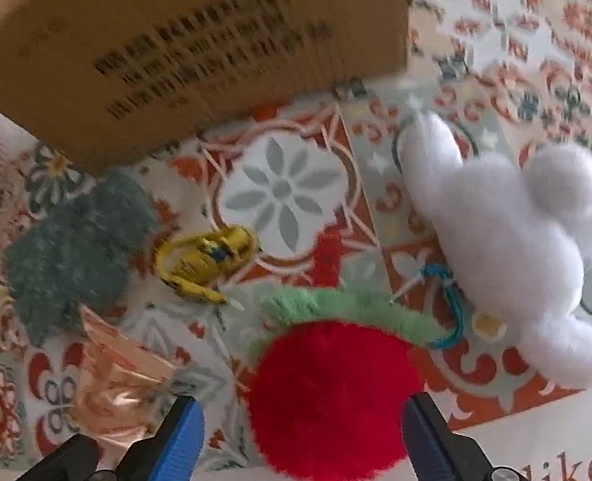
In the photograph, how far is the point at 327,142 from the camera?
23.2 centimetres

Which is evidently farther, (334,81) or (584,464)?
(334,81)

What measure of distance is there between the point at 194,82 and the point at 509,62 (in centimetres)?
20.5

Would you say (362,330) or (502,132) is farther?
(502,132)

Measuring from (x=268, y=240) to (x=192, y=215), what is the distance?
0.05 m

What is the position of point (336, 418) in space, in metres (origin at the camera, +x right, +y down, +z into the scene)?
(0.015, 0.065, 0.133)

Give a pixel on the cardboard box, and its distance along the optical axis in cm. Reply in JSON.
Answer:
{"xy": [200, 6], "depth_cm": 15.9}

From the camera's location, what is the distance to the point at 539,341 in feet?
0.46

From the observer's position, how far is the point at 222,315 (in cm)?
21.5

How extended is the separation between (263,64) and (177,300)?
0.14 meters

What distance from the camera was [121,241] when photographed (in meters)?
0.22

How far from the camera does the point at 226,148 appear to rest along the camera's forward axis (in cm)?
24.7

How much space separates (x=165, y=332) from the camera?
0.720 ft

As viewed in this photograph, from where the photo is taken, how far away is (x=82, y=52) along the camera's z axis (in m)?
0.16

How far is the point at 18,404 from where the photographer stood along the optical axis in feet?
0.77

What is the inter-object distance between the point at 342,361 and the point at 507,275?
0.07 metres

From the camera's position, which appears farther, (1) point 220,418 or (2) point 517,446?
(1) point 220,418

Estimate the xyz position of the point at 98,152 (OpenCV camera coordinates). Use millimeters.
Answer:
(-131, -63, 237)
